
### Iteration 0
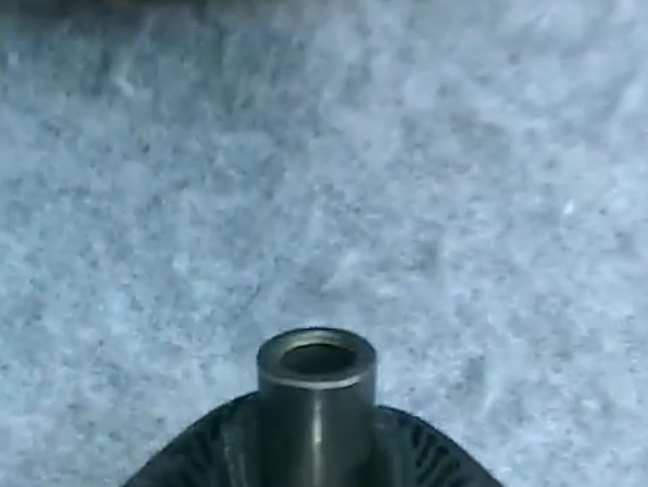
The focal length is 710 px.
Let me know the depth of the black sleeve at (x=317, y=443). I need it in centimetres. Around 10.8cm
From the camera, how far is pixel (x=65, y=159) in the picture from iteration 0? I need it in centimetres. Around 14.8cm
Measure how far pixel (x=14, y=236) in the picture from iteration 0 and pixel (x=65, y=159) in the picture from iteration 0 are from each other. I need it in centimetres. Around 1.9cm

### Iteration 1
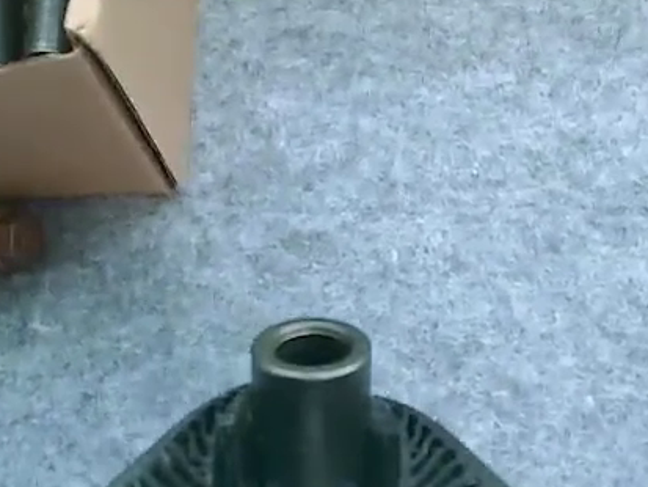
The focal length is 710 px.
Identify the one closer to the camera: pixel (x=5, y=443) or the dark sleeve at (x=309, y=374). The dark sleeve at (x=309, y=374)
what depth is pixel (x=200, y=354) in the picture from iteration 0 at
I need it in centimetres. Around 15.1cm
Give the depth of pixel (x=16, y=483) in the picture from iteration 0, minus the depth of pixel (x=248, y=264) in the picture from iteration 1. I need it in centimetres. -4.4cm

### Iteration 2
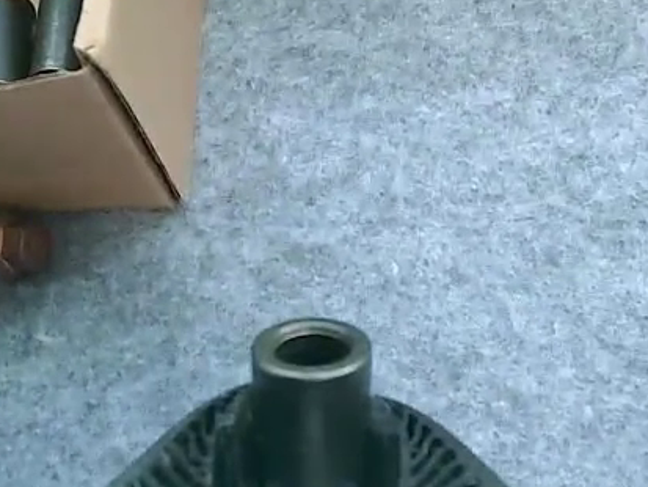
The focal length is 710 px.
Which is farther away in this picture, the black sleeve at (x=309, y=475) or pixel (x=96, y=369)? Pixel (x=96, y=369)
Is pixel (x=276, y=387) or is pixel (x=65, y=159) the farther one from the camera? Pixel (x=65, y=159)
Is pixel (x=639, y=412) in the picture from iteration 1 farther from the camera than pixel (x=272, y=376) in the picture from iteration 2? Yes
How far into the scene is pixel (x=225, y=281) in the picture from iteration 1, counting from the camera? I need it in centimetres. Around 19.6cm

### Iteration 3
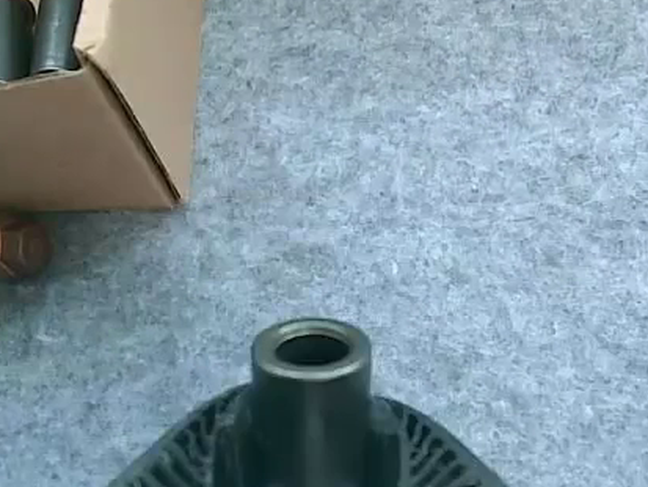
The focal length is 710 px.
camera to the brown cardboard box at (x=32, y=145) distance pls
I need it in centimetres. Around 18.0cm
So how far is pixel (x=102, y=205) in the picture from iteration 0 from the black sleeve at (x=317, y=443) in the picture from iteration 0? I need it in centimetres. Around 7.0cm
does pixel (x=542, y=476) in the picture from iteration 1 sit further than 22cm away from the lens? No
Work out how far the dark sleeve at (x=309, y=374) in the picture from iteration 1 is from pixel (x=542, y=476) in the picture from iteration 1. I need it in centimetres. Around 8.6cm
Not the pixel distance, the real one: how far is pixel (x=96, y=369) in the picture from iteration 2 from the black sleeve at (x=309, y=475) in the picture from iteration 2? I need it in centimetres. Around 10.3cm
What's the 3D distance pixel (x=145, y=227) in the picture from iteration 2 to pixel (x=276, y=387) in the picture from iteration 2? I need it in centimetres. Around 11.7cm
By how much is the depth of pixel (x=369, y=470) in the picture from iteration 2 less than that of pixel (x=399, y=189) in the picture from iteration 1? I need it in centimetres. 8.5cm
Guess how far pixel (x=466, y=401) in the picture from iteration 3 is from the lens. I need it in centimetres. Around 17.4cm
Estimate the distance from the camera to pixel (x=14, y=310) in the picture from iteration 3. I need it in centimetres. Around 20.7cm
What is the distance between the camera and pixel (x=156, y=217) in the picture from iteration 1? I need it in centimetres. Around 20.7cm
